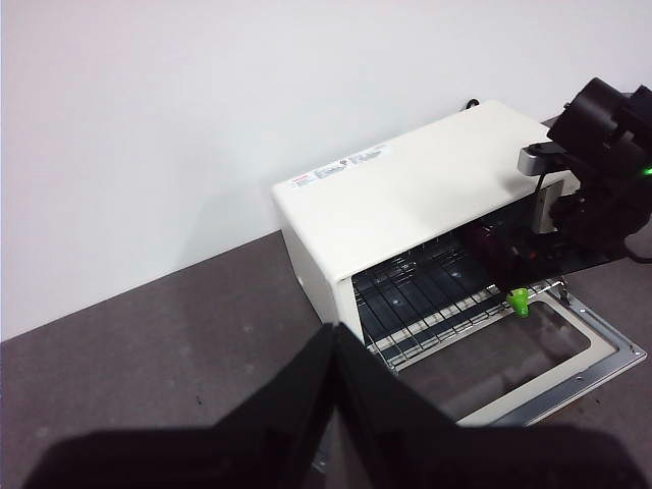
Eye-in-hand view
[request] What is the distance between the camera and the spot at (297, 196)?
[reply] 59.1 centimetres
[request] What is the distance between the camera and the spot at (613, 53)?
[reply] 98.5 centimetres
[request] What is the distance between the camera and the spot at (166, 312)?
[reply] 77.2 centimetres
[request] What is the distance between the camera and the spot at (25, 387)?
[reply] 70.2 centimetres
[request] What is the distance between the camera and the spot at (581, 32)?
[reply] 91.6 centimetres
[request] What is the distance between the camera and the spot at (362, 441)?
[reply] 8.4 centimetres
